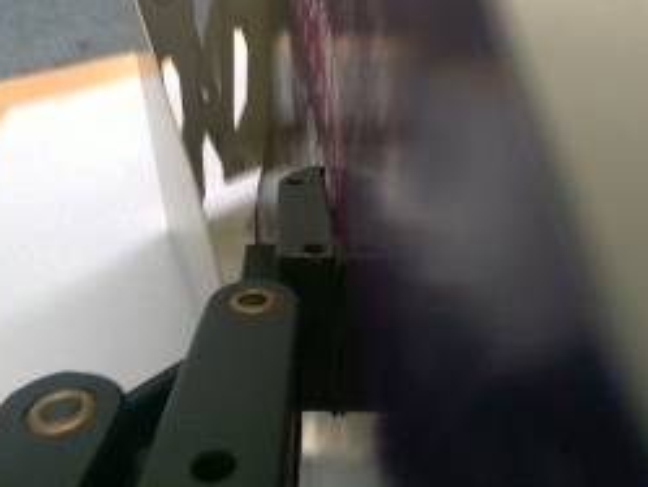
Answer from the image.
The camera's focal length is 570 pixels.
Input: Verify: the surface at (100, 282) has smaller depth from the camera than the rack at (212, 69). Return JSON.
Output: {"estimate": false}
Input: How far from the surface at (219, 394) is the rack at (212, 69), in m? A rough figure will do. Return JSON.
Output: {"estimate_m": 0.20}
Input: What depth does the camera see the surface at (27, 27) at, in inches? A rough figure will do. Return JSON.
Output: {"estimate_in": 51}
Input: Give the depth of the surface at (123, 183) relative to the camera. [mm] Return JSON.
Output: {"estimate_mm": 334}
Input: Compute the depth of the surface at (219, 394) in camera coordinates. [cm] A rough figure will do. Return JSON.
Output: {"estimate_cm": 6}
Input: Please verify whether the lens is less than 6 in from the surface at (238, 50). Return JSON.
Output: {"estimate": false}
